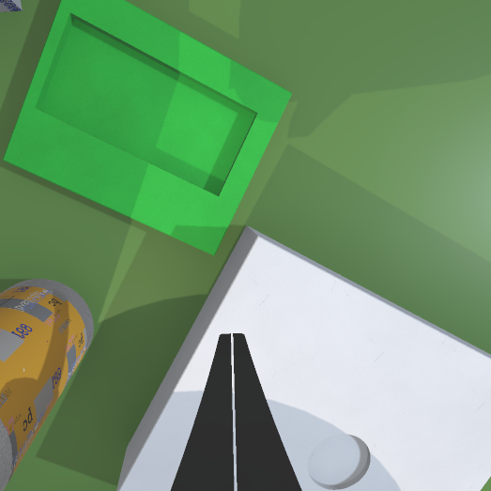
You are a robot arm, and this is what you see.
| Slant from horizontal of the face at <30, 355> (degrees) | 90 |
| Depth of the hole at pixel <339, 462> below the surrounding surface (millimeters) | 3 |
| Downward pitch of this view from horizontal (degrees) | 77 |
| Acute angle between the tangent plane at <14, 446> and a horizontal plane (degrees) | 89 |
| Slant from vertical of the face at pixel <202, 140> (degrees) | 90 |
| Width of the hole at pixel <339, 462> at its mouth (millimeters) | 34 |
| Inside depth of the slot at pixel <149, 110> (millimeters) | 7 |
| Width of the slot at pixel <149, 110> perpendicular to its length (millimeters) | 44 |
